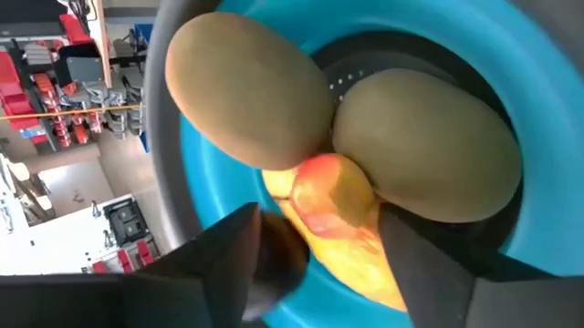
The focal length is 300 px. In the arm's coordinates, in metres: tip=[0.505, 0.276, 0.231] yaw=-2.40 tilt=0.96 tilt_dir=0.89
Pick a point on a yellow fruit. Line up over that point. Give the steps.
Yellow fruit: at (342, 223)
Going straight down, the gripper lands at: (321, 218)
Offset right in the image ≈ 0.008 m
Offset up in the image ≈ 0.001 m
Image right, in the arm's axes = (cos(yaw), sin(yaw)) = (cos(-2.40), sin(-2.40)) = (-0.737, -0.675)
Image up, in the arm's axes = (-sin(yaw), cos(yaw)) = (0.675, -0.737)
Move = offset right * image right + offset up * image up = 0.008 * (-0.737, -0.675) + 0.001 * (0.675, -0.737) = (-0.005, -0.006) m
Goal = tip + move = (0.505, 0.276) + (-0.005, -0.006) = (0.500, 0.270) m
Distance to move = sqrt((-0.005)^2 + (-0.006)^2) = 0.008 m
Lined up before moving (within 0.02 m)? 0.008 < 0.02, so yes
